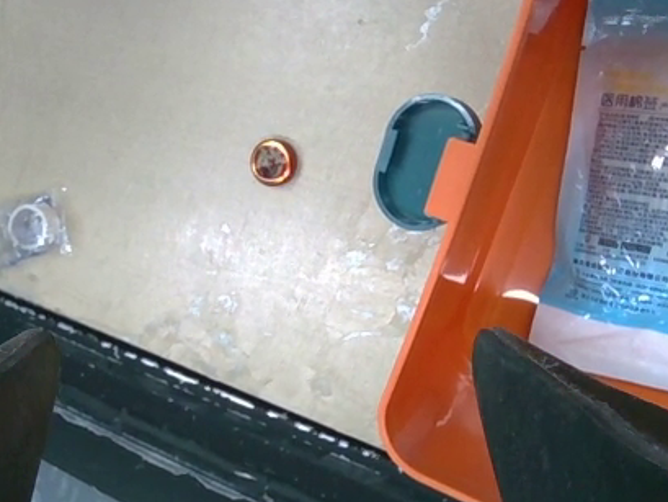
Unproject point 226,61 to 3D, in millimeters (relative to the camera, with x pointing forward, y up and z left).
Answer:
(398, 106, 61)

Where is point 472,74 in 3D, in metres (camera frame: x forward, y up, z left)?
(0.353, 0.085, -0.066)

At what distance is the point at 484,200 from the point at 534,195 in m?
0.08

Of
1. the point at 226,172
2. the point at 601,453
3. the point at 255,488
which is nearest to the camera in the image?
the point at 601,453

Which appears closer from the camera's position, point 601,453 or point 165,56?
point 601,453

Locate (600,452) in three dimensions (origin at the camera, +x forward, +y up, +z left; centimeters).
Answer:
(9.5, -2.6, -3.5)

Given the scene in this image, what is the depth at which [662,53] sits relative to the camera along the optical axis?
12.27 inches

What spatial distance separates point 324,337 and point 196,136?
0.14 metres

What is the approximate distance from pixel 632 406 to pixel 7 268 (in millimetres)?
474

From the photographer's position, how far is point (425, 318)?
0.26 meters

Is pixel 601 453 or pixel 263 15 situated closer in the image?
pixel 601 453

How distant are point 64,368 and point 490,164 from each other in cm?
34.9

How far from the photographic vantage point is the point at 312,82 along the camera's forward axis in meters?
0.38

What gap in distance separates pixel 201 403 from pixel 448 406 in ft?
0.61

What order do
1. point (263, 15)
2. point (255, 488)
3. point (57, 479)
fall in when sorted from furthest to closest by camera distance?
point (57, 479) → point (255, 488) → point (263, 15)

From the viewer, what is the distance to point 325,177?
0.39 meters

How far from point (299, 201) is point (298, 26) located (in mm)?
93

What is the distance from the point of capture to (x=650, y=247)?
12.66 inches

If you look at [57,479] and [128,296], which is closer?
[128,296]

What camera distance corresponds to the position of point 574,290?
0.34 metres

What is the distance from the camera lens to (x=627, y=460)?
88mm

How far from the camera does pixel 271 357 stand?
42.3cm

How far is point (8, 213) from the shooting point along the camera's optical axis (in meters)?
0.47
